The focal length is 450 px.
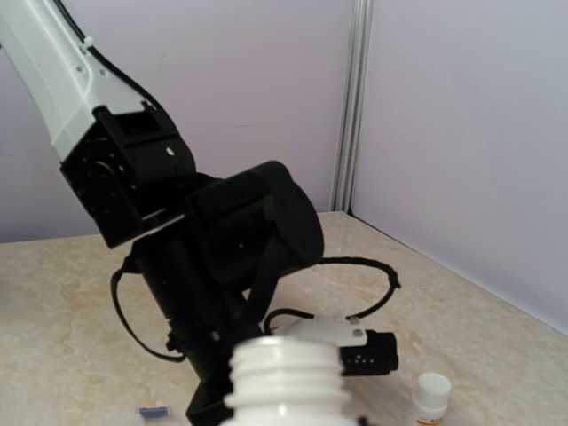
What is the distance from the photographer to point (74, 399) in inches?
14.92

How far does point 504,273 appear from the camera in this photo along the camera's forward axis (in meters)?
0.670

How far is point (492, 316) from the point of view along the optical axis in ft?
1.931

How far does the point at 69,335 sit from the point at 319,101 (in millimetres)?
676

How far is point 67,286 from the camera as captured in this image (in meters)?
0.574

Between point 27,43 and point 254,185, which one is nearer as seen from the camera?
point 254,185

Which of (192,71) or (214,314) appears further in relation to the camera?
(192,71)

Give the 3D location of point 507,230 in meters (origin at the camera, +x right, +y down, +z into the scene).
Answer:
(0.355, 0.027, 0.661)

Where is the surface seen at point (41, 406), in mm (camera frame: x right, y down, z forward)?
(-216, 175, 363)

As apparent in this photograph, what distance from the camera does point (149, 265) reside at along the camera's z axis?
11.40 inches

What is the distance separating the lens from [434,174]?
0.792 meters

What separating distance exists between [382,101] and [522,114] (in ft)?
1.071

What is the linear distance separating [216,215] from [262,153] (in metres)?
0.657

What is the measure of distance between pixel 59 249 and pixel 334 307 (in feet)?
1.424

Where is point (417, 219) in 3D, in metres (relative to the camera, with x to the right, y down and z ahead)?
(0.262, 0.012, 0.840)

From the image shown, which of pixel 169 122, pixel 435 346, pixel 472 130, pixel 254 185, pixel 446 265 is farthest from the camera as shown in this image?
pixel 446 265

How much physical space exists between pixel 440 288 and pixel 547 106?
0.311m

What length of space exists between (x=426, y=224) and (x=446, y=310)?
0.251 meters

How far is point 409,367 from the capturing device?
0.472 meters

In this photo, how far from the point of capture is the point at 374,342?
0.301m

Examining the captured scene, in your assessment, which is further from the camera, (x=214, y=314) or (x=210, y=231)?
(x=214, y=314)

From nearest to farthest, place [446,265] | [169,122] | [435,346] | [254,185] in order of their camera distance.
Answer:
[254,185] → [169,122] → [435,346] → [446,265]

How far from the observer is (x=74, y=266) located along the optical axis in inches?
24.74
